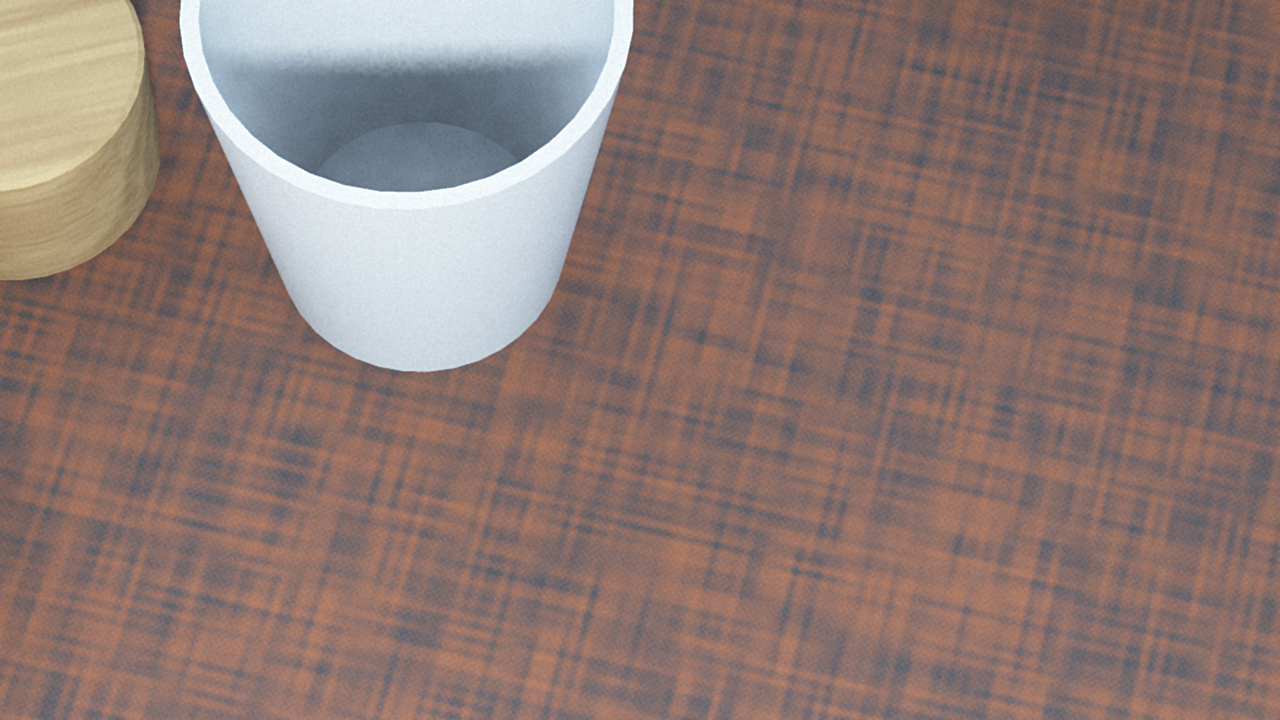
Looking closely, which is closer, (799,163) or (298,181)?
(298,181)

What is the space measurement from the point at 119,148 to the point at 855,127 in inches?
5.37

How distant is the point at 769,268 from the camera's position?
2.457ft

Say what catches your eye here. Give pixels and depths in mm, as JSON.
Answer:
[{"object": "cup", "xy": [412, 134], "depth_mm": 755}]

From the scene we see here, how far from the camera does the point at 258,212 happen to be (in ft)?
2.289

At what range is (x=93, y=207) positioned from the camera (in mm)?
732

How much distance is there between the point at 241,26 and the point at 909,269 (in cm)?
13.2

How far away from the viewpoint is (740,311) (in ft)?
2.444

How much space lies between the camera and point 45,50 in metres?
0.726

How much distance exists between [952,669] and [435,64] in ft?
0.468

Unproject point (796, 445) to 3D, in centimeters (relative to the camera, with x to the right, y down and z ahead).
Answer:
(2.8, 1.5, 73.3)

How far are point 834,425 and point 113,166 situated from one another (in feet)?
0.444

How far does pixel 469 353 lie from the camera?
73.4 cm

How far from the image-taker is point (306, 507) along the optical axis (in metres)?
0.726

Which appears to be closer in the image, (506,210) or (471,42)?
(506,210)

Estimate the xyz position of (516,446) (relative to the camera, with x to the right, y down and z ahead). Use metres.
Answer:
(-0.022, 0.015, 0.732)

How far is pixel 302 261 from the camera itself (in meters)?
0.701
